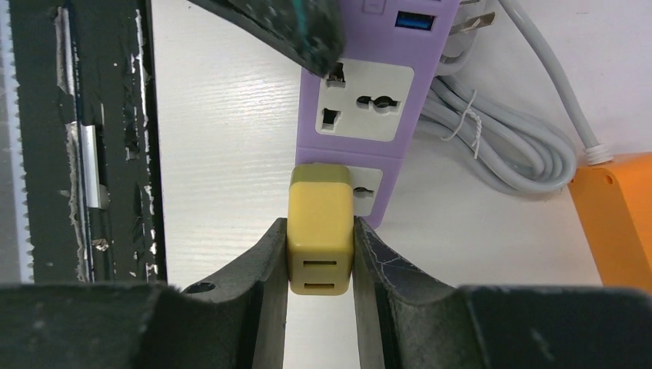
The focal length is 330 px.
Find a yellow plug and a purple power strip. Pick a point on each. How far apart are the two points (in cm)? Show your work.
Yellow plug: at (320, 211), depth: about 12.8 cm
Purple power strip: at (384, 42), depth: about 10.9 cm
Offset across the image: about 6.1 cm
Depth offset = 12.8 - 10.9 = 1.9 cm
Straight-line distance = sqrt(offset across the image^2 + depth offset^2) = sqrt(6.1^2 + 1.9^2) = 6.4 cm
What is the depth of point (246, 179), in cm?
26.5
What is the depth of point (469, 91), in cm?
20.8
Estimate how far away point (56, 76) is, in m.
0.277
